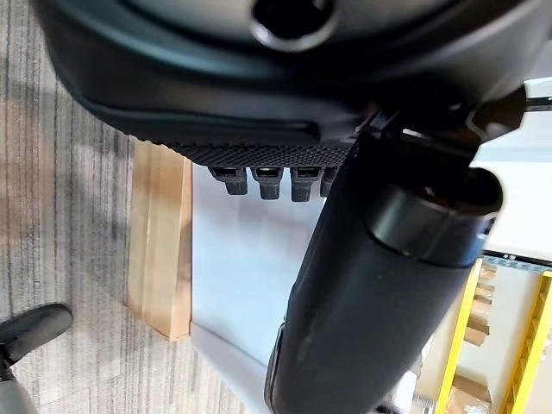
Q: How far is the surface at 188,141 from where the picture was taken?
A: The surface at 188,141 sits about 7 cm away.
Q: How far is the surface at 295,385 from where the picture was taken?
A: The surface at 295,385 sits about 8 cm away.
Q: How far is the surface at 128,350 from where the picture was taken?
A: The surface at 128,350 sits about 60 cm away.
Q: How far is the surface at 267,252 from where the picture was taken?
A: The surface at 267,252 sits about 33 cm away.
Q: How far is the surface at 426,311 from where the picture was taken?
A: The surface at 426,311 sits about 6 cm away.
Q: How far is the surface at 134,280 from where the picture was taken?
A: The surface at 134,280 sits about 56 cm away.
